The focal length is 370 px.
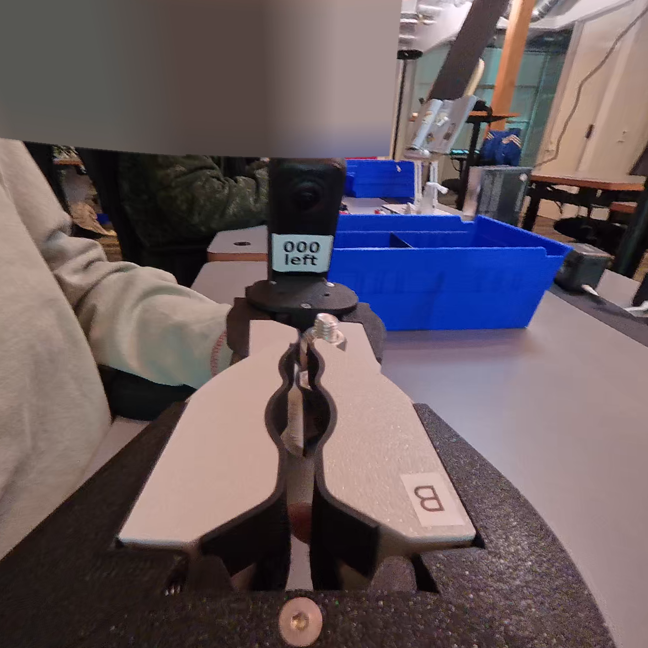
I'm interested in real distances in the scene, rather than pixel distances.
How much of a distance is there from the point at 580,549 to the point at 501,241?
440 mm

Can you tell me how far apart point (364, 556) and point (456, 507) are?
0.065 ft

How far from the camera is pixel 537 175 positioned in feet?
8.492

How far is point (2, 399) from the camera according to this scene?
0.196 m

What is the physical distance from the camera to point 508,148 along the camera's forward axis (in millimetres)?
4495

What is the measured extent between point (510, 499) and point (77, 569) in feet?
0.255

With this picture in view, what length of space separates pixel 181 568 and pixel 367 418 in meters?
0.051

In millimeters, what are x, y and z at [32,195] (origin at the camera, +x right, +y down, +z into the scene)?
(-234, -101, 300)

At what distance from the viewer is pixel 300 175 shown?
0.215 meters

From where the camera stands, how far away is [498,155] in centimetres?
452.3

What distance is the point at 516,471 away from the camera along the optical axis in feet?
0.845

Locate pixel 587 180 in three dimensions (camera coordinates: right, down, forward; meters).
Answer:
(1.421, -0.749, 2.179)

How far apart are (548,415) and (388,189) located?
1410 mm

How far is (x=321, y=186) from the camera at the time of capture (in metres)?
0.222

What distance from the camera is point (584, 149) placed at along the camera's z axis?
17.655ft

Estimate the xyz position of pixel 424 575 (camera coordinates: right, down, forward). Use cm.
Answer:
(1.6, 4.1, 5.6)

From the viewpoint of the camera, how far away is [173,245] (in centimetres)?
94.0

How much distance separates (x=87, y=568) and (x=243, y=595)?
2.7cm
